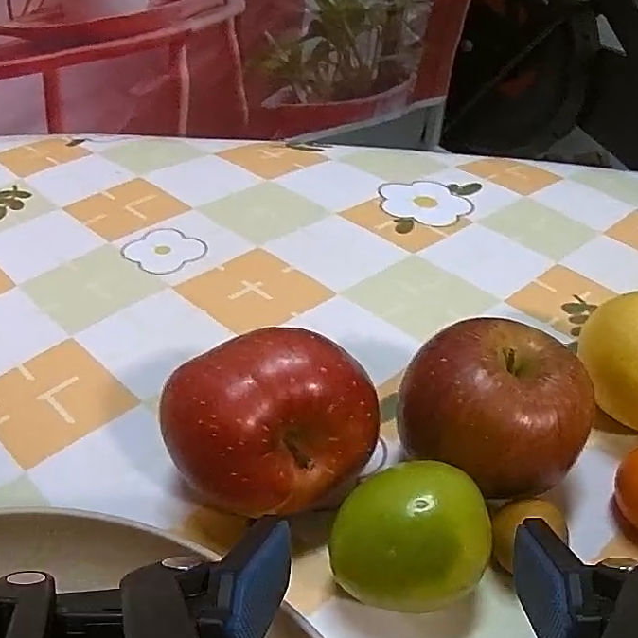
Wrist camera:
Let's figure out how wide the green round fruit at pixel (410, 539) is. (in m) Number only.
0.046
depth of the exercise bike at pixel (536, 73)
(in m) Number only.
1.280
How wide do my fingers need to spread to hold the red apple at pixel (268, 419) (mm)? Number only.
65
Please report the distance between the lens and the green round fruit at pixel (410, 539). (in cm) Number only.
19.2
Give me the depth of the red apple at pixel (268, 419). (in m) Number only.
0.203
